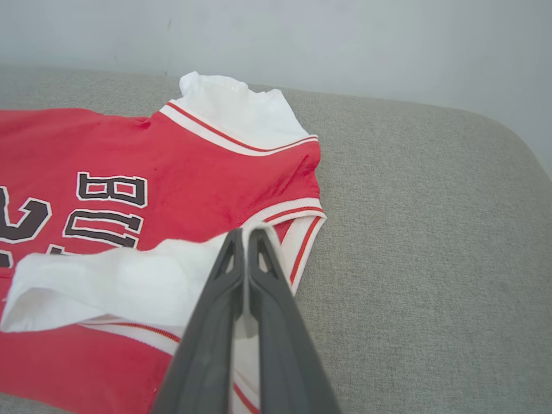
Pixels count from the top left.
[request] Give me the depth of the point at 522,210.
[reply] I'd say 28.3 cm.
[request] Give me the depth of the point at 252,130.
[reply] I'd say 28.6 cm.
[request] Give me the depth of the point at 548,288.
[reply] I'd say 23.3 cm.
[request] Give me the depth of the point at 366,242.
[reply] I'd say 22.8 cm.
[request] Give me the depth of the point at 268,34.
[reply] I'd say 47.4 cm.
